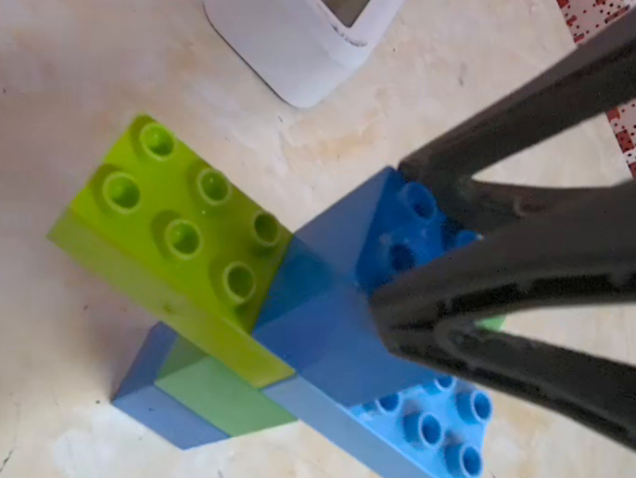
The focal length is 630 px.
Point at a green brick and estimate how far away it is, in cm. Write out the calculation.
Position in the image: (159, 226)
Opposite edges: (159, 318), (248, 198)
Size in pixels = sqrt((248 - 159)^2 + (318 - 198)^2) = 149 px
Real size ≈ 3.4 cm
Distance from the camera = focal length * real size / size in pixels = 630 * 3.4 / 149 = 14.4 cm
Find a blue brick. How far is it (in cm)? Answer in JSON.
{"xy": [413, 434], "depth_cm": 15.4}
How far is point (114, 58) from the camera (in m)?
0.26
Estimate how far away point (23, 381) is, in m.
0.20
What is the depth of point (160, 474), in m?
0.22
